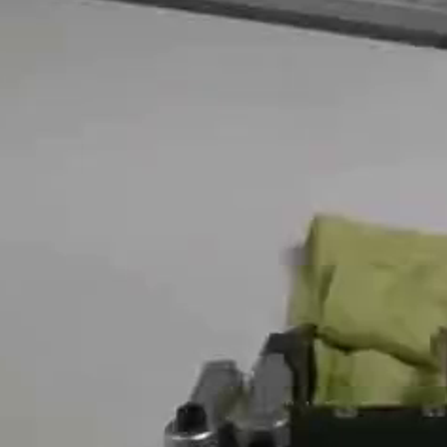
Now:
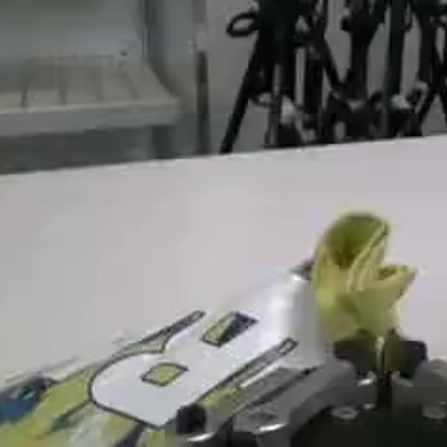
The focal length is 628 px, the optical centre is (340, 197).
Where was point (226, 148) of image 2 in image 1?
out of view
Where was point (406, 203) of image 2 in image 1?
out of view
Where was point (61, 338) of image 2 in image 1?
out of view
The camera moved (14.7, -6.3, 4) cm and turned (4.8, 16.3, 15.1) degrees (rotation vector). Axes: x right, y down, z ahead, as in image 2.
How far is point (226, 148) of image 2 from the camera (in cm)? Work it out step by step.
Same point in image 1: out of view, so can't triangulate
Depth ≈ 147.0 cm
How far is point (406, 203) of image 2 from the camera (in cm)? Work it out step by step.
Same point in image 1: out of view, so can't triangulate
Depth ≈ 55.5 cm
